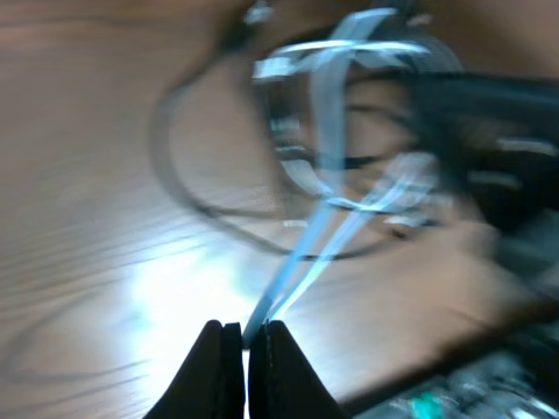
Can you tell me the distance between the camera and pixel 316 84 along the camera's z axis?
12.62 inches

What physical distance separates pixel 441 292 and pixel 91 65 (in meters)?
0.381

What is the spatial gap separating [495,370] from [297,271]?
23.6 cm

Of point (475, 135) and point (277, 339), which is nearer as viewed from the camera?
point (277, 339)

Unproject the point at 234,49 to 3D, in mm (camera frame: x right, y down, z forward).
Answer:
(-36, -126, 295)

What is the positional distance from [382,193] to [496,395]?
0.801 ft

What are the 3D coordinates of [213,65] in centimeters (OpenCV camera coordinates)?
(-5.2, -11.3, 29.2)

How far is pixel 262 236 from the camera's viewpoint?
1.075 feet

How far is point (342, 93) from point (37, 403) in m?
0.363

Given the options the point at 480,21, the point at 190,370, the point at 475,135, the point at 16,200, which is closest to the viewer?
the point at 190,370

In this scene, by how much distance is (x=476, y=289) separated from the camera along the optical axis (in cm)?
41.2

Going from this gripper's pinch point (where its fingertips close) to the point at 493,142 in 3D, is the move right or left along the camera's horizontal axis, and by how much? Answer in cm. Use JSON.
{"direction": "right", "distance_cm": 10.4}

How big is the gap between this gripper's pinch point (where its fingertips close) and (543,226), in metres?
0.139

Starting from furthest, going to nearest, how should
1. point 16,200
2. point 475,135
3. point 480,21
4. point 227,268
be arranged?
point 480,21
point 227,268
point 16,200
point 475,135

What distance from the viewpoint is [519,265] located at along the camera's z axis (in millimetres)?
169

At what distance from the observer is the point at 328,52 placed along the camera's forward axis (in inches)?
12.58

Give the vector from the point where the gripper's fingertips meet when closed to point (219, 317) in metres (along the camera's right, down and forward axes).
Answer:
(-0.044, 0.061, 0.233)

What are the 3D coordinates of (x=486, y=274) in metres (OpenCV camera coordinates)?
(0.214, 0.068, 0.412)

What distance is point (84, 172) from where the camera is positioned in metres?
0.274

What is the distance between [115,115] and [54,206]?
8.3 centimetres

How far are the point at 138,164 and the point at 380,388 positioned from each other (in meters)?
0.323

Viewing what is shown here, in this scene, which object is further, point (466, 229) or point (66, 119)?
point (466, 229)

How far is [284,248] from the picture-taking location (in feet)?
1.103

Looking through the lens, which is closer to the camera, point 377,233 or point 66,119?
point 66,119

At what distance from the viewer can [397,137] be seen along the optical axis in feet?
1.153

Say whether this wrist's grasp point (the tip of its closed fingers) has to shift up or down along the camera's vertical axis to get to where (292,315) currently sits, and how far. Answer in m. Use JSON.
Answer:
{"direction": "down", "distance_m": 0.064}

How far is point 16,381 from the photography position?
283mm
